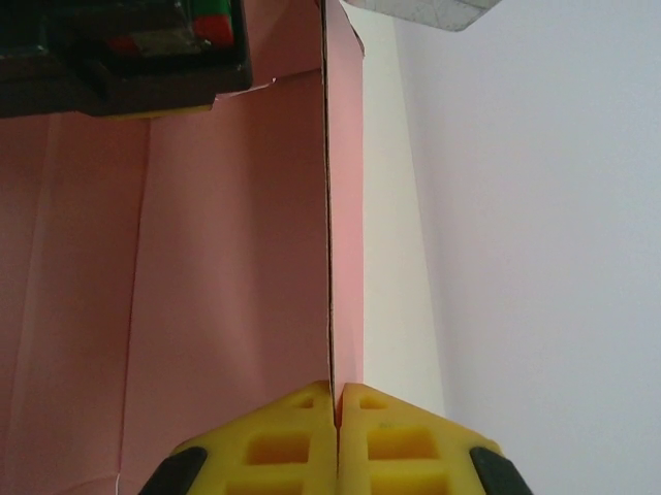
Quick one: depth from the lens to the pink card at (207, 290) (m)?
around 0.149 m

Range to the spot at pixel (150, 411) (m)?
around 0.149 m

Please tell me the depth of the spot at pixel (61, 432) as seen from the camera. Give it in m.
around 0.132 m

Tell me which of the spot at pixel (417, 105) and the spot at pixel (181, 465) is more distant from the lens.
the spot at pixel (417, 105)

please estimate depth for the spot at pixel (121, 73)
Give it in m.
around 0.071 m

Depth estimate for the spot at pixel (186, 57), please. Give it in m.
around 0.071 m

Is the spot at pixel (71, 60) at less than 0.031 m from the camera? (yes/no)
no

